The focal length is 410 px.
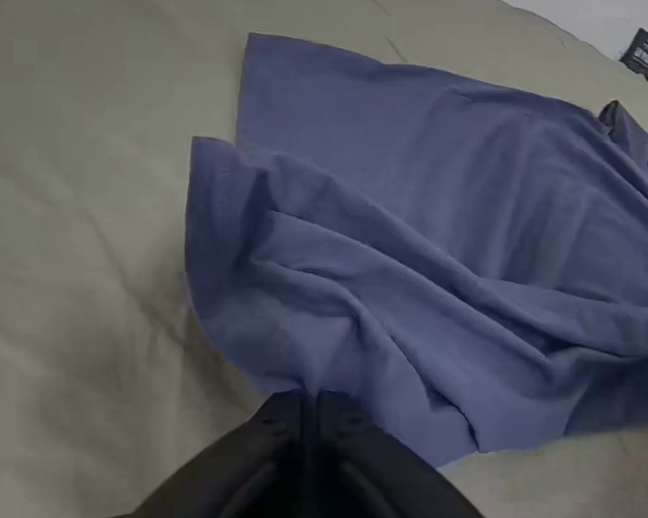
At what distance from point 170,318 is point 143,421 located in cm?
5.1

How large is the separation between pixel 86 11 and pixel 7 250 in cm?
28.4

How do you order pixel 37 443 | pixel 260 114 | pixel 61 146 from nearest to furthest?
pixel 37 443 → pixel 61 146 → pixel 260 114

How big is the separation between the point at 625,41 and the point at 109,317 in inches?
53.80

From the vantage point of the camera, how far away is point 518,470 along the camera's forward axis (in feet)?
0.64

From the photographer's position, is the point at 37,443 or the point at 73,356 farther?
the point at 73,356

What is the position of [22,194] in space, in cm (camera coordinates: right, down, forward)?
(-17.5, -3.4, 19.4)

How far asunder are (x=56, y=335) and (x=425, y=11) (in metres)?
0.61

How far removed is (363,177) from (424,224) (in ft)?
0.17

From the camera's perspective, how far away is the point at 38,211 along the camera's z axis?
0.630 ft

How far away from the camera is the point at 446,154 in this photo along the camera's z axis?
11.77 inches

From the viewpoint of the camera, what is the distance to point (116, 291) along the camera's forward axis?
0.604ft

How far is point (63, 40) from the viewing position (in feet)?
0.91

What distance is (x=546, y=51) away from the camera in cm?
61.1

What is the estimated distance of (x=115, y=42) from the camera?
289 millimetres

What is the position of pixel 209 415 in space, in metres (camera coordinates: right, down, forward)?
(-0.050, 0.069, 0.168)

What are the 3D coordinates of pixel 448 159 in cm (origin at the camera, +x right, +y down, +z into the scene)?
(9.5, -7.5, 29.7)

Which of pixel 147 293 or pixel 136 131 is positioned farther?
pixel 136 131

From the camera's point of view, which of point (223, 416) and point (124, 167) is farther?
point (124, 167)

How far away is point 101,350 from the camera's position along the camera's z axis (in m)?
0.17

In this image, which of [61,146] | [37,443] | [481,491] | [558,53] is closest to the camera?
[37,443]

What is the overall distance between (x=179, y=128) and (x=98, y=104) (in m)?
0.07

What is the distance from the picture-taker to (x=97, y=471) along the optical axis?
14.0 cm
